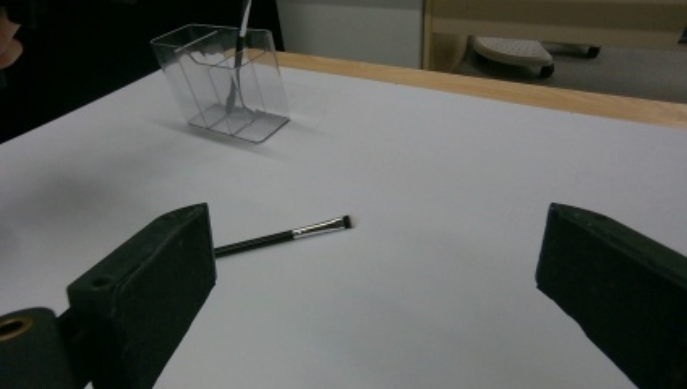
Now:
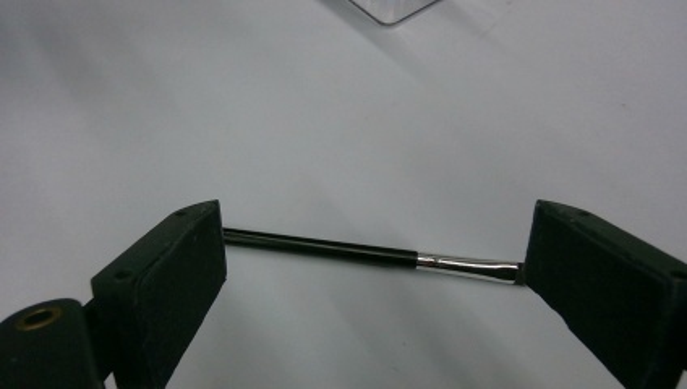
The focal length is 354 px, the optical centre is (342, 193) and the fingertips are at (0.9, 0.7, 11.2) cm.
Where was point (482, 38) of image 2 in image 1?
[314, 133]
